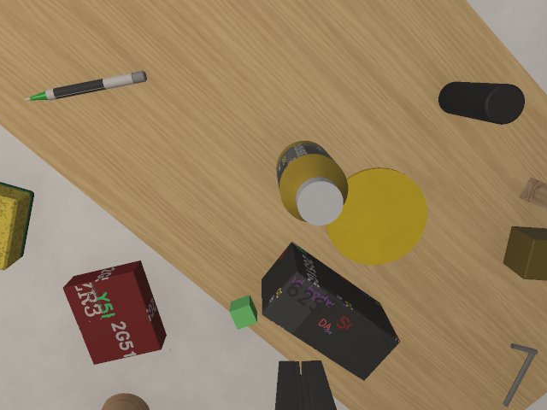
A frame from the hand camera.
Measured in 3D, the distance from the coaster at pixel [379, 217] to the cylinder at pixel [483, 101] is 5.5 in.
The z-distance from the camera to the point at [504, 301] is 17.7 in.
Between the bottle at pixel [311, 183] and the pen at pixel [91, 86], the object deeper in the scene is the pen.
The cylinder at pixel [483, 101] has a depth from the camera of 12.4 in.
The range from the camera to the cube at pixel [244, 312] is 16.7 in.
Of the point at [497, 371] and the point at [506, 43], the more remote from the camera is the point at [497, 371].
From the bottle at pixel [311, 183] to the box at pixel [326, 312] it is 5.1 in.
